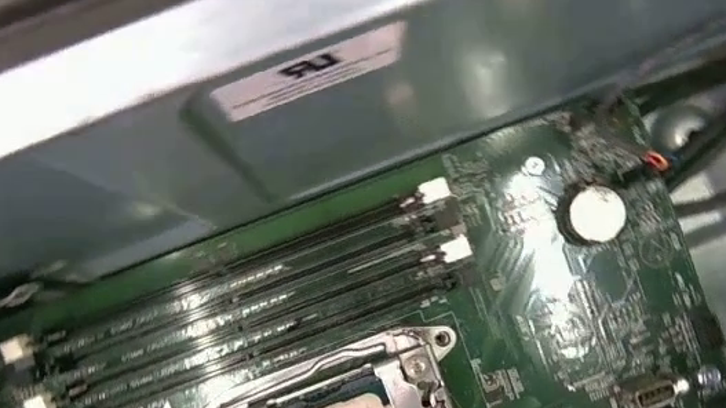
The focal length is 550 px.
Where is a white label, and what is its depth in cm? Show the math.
Location: (329, 66)
Edges: (220, 107), (401, 40)
Span in the image = √((401 - 220)² + (107 - 40)²) = 193 px
Real span ≈ 3.0 cm
Distance from the camera = focal length · real span / span in the image = 550 · 3.0 / 193 = 8.5 cm
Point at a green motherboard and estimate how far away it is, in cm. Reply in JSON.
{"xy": [587, 376], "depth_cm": 19.9}
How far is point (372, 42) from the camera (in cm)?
8.1
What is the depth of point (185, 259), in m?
0.194
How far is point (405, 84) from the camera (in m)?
0.109
